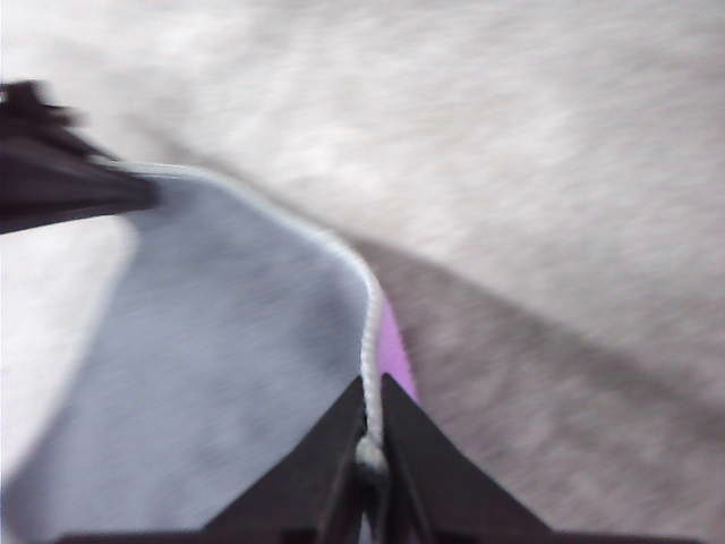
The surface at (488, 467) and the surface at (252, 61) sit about 21 cm from each other.
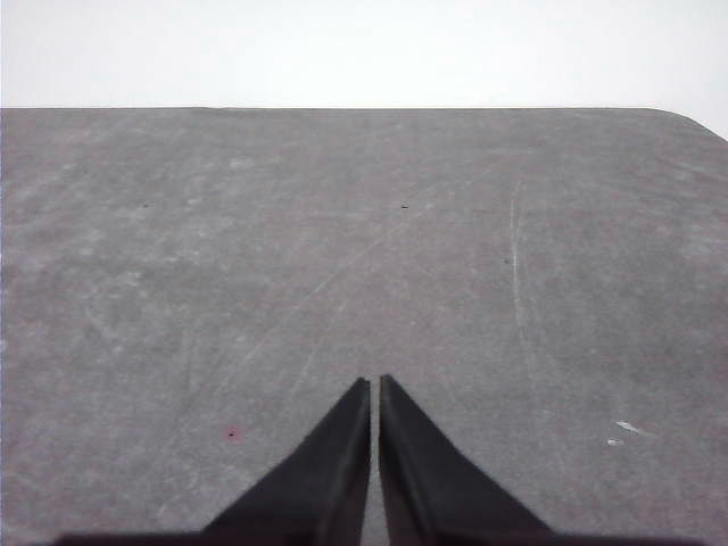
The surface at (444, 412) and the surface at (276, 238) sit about 21 cm from each other.
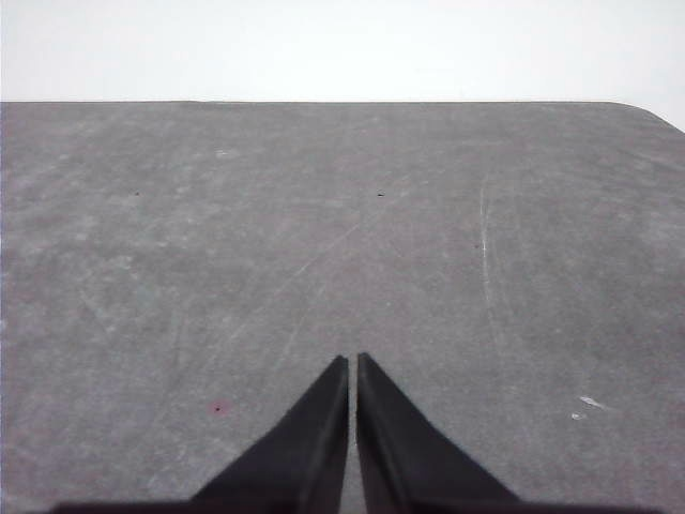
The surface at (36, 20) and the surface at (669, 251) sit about 77 cm from each other.
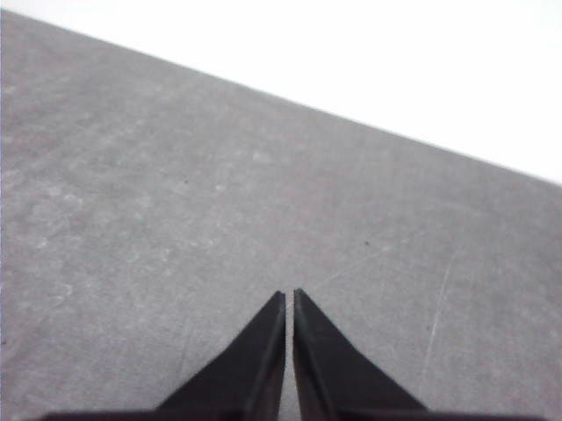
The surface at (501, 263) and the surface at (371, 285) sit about 18 cm from each other.
